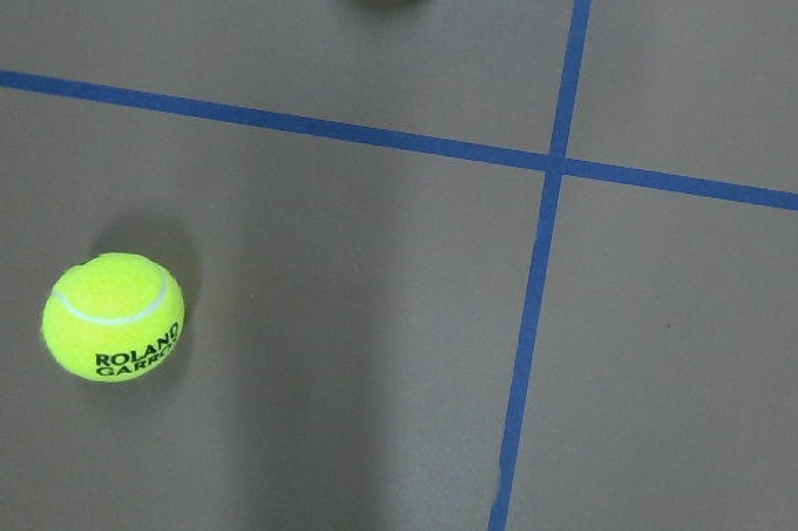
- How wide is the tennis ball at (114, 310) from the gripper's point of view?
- Just about 66 millimetres.
